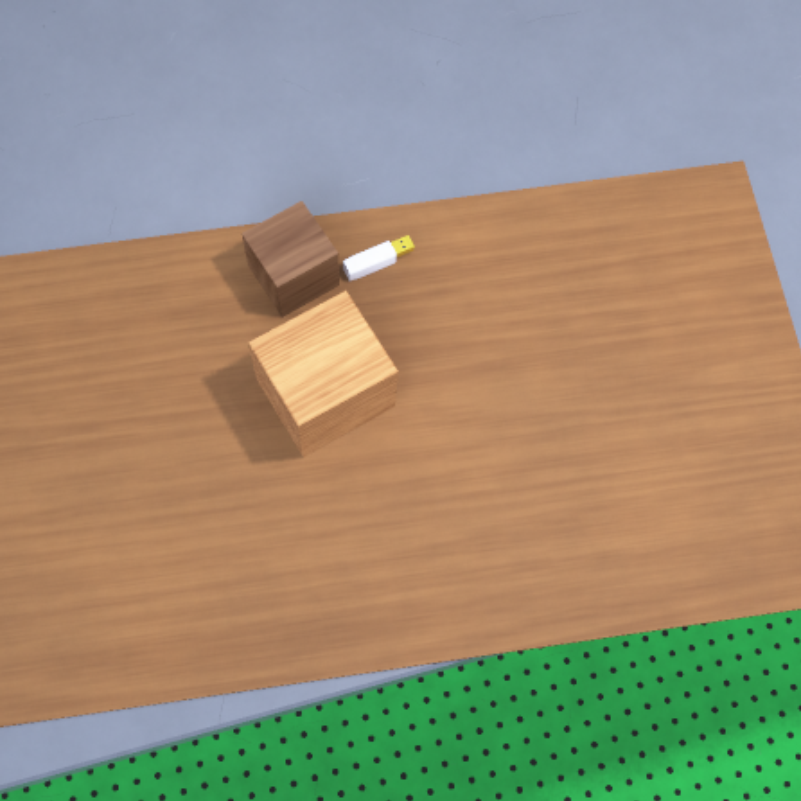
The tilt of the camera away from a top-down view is 21 deg.
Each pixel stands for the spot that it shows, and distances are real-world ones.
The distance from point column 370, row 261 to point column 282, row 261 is 0.056 m.
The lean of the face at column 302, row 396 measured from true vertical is 90 deg.
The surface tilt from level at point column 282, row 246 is 0 deg.
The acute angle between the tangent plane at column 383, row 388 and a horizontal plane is 89 deg.
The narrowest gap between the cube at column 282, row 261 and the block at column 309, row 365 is 0.026 m.
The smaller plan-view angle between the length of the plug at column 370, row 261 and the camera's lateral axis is 26 deg.
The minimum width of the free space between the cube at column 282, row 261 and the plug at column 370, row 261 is 0.006 m.
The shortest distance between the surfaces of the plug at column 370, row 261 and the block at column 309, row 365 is 0.031 m.
